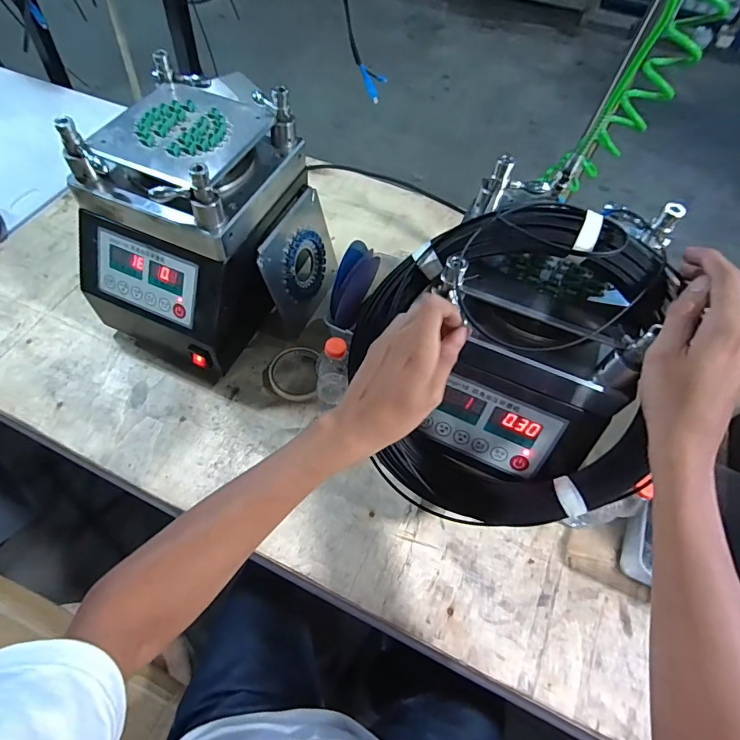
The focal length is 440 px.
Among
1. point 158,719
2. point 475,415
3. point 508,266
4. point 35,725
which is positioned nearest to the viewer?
point 35,725

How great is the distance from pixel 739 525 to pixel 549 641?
27.0 centimetres

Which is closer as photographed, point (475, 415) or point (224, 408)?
point (475, 415)

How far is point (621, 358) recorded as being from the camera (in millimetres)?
406

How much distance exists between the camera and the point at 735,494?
0.57 m

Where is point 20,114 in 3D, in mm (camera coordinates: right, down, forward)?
(-826, -602, 1011)

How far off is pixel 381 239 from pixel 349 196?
0.15m

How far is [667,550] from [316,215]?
23.28 inches

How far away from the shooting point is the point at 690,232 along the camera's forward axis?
2092 millimetres

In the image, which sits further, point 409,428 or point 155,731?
point 155,731

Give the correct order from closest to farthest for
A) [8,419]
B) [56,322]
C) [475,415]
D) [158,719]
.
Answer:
1. [475,415]
2. [158,719]
3. [8,419]
4. [56,322]

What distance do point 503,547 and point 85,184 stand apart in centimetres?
68.5

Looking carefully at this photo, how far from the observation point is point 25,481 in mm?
1164

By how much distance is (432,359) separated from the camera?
1.185ft

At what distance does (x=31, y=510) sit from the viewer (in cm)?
123.0

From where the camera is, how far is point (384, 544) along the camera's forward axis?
55.2 cm

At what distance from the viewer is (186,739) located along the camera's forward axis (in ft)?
1.47

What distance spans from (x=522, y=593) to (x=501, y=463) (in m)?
0.17

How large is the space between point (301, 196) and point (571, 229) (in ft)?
1.30

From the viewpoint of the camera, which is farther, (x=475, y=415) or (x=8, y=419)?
(x=8, y=419)

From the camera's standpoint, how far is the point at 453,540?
565 millimetres

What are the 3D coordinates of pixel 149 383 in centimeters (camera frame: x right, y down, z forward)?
(-33.4, 2.1, 64.7)

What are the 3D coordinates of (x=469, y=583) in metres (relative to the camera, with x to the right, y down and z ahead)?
(0.121, 0.262, 0.538)
